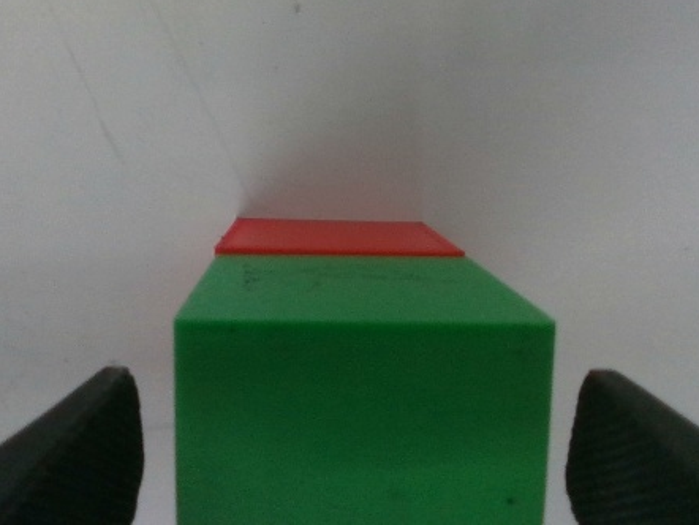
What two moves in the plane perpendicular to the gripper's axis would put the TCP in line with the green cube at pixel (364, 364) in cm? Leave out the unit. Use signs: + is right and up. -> [+0.0, +2.2]
